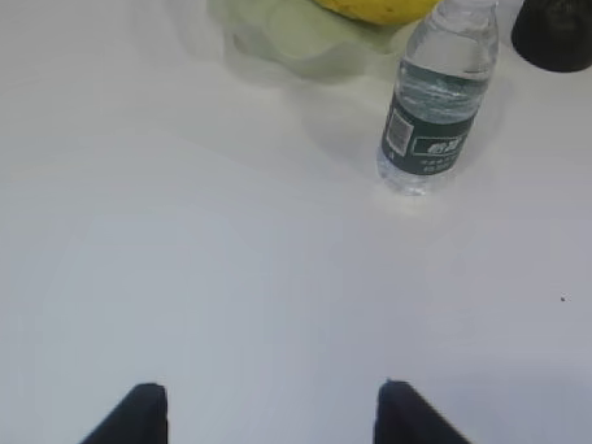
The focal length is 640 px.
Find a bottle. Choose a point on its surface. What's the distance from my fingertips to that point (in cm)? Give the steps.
Where the fingertips would meet: pixel (271, 428), depth ≈ 12.0 cm
Bottle: pixel (440, 92), depth ≈ 41.2 cm
Forward = object depth − fingertip depth = 41.2 − 12.0 = 29.2 cm
Right of the fingertips ≈ 11.4 cm
Down from the fingertips ≈ -13.9 cm
Straight-line distance = √(forward² + right² + down²) = √(29.2² + 11.4² + (-13.9)²) = 34.3 cm
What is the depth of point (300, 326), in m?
0.44
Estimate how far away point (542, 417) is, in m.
0.41
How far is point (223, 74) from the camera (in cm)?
57.2
